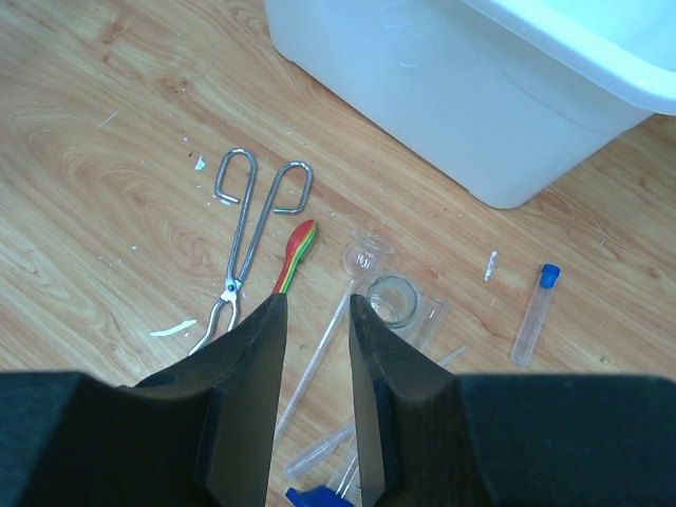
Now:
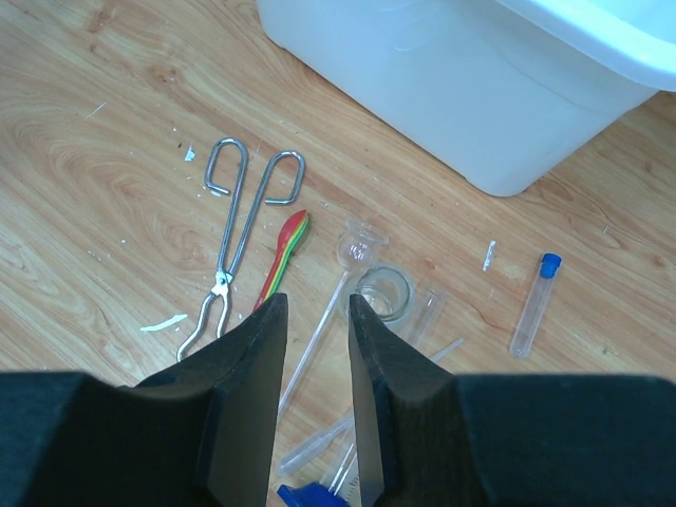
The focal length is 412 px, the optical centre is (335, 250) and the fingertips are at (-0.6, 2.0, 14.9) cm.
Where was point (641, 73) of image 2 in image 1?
[638, 96]
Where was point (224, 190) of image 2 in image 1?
[233, 199]
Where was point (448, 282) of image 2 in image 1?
[451, 291]
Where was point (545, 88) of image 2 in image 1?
[547, 107]
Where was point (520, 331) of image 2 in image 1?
[521, 339]
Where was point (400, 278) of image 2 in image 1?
[408, 287]
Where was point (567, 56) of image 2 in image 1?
[568, 78]
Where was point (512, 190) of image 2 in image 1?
[513, 203]
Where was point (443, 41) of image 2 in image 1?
[447, 59]
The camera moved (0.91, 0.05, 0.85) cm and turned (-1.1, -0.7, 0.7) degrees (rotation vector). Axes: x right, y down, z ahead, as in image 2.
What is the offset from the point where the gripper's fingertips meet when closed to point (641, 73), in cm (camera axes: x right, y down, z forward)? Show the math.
Match in image 1: (638, 96)
Lens distortion: small
Without the rotation = (638, 96) rotated by (1.1, 0.7, -0.7) degrees = (646, 82)
Parallax in y = 82 - 73 = 9 px, too small to triangulate
Depth by eye ≈ 16.0 cm
Right of the camera ≈ 12.1 cm
Down from the camera ≈ -7.0 cm
Offset = (right, down, depth) - fingertips = (12.1, -7.0, 16.0) - (-0.6, 2.0, 14.9) = (12.7, -9.0, 1.1) cm
Would the fingertips close on that exact spot? no
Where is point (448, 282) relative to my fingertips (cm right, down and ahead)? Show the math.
Match in image 1: (451, 291)
Lens distortion: small
Without the rotation = (451, 291) rotated by (1.1, 0.7, -0.7) degrees = (457, 282)
Parallax in x = 457 - 448 = 9 px, too small to triangulate
Depth by eye ≈ 31.2 cm
Right of the camera = (x - centre x) · depth / focal length = (448 - 335) · 31.2 / 412 = 8.6 cm
Down from the camera = (y - centre y) · depth / focal length = (282 - 250) · 31.2 / 412 = 2.4 cm
Offset = (right, down, depth) - fingertips = (8.6, 2.4, 31.2) - (-0.6, 2.0, 14.9) = (9.2, 0.4, 16.3) cm
Would the fingertips close on that exact spot? no
